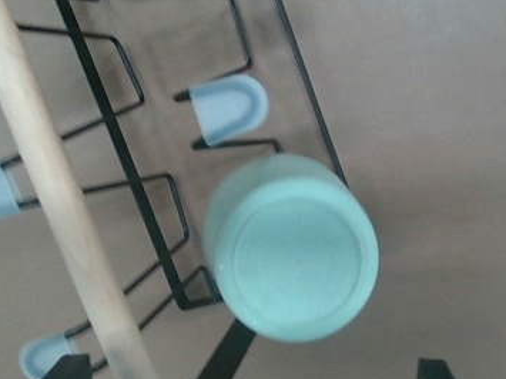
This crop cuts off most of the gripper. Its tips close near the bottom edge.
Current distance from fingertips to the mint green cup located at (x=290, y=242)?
5.4 cm
